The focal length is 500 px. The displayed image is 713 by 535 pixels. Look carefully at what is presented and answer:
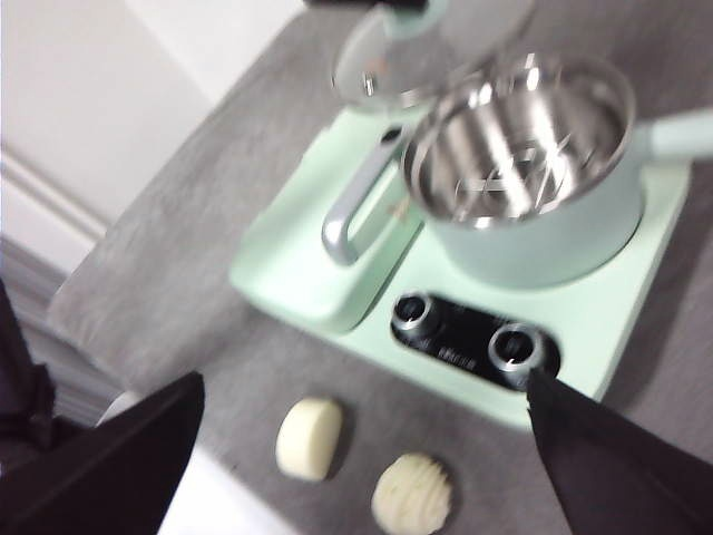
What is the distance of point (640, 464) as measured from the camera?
0.079 meters

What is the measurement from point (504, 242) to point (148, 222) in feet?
2.177

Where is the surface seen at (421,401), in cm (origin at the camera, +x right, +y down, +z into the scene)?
(4.6, 11.2, 41.5)

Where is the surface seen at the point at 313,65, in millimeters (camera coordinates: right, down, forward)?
(-88, -343, 861)

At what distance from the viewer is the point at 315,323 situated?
42.0cm

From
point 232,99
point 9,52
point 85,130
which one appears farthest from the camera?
point 85,130

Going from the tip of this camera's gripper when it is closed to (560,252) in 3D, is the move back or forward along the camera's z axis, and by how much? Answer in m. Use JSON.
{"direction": "forward", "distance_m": 0.202}

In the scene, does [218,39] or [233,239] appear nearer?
[233,239]

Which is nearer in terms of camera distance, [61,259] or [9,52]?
[9,52]

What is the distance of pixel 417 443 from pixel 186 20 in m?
1.331

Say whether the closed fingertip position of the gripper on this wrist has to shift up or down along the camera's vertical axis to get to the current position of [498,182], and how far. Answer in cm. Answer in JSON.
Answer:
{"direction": "up", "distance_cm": 8.8}

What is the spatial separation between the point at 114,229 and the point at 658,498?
92.1 centimetres

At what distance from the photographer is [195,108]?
1611 mm

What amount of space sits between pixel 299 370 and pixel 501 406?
0.228 meters

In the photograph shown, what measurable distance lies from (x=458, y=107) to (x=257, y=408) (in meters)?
0.333

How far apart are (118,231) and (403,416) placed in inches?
25.36

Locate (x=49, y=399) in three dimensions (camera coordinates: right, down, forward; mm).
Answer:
(-302, 128, 483)

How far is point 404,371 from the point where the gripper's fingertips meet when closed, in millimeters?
261

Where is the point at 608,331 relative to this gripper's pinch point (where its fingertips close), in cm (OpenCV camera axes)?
(15.4, 1.2, 19.7)

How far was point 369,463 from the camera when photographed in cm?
40.8

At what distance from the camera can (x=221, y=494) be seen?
0.459 meters

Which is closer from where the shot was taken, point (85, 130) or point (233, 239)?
point (233, 239)

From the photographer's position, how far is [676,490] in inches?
2.84

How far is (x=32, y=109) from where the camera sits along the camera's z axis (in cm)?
129.1

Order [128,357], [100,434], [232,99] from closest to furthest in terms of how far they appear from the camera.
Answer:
[100,434], [128,357], [232,99]

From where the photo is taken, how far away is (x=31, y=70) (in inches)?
50.00

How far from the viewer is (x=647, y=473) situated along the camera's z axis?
78 mm
